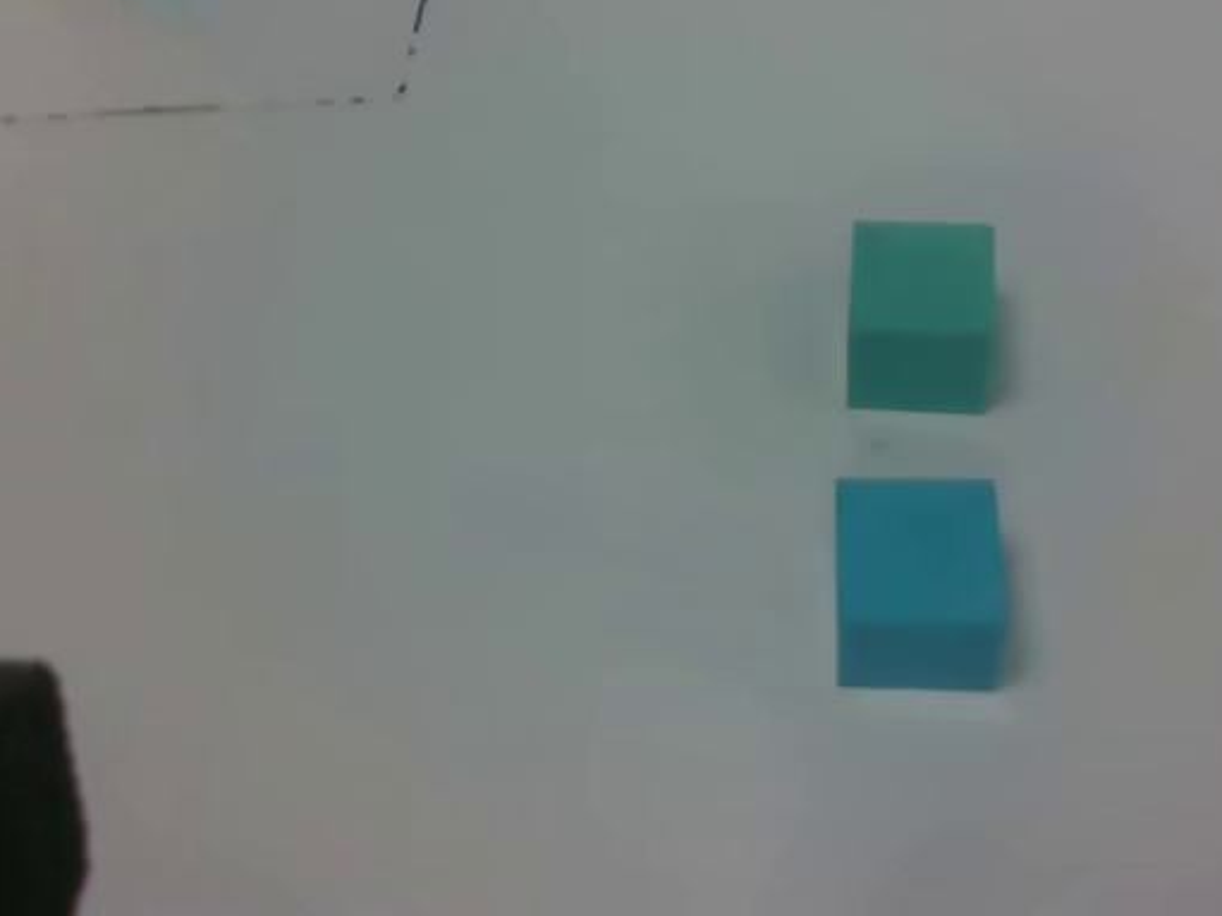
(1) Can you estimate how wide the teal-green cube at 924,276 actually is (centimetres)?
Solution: Close to 3.9 centimetres.
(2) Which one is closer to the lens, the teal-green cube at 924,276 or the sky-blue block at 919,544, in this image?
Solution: That's the sky-blue block.
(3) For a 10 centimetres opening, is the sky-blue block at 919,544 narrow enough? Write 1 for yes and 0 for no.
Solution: 1
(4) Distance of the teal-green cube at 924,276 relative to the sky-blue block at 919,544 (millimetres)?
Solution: Roughly 88 millimetres in a straight line.
